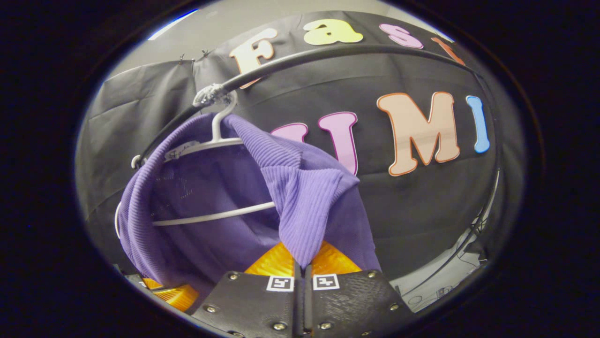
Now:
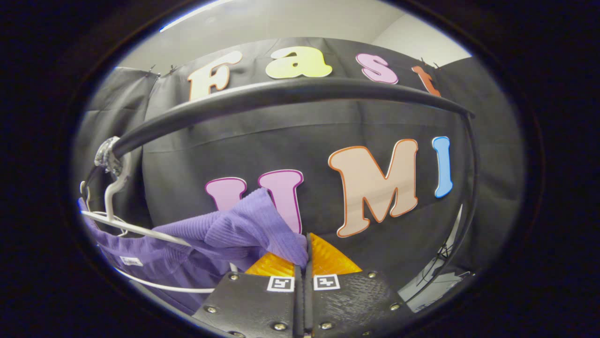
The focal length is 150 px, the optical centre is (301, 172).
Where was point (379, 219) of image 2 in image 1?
[426, 162]
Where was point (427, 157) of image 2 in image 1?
[464, 111]
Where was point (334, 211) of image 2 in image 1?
[385, 149]
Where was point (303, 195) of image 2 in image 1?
[357, 133]
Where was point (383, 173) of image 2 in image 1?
[426, 118]
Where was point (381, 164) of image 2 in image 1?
[423, 109]
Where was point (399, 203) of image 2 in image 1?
[443, 149]
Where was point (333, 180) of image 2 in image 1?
[383, 121]
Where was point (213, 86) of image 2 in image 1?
[260, 57]
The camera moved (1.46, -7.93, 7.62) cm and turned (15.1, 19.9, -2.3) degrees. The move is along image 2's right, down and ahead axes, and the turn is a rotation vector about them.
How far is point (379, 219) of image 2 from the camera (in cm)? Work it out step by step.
Match in image 1: (426, 162)
Lens distortion: too large to triangulate
Estimated depth: about 41.7 cm
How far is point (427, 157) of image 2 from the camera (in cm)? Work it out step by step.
Match in image 1: (464, 111)
Lens distortion: too large to triangulate
Estimated depth: about 42.4 cm
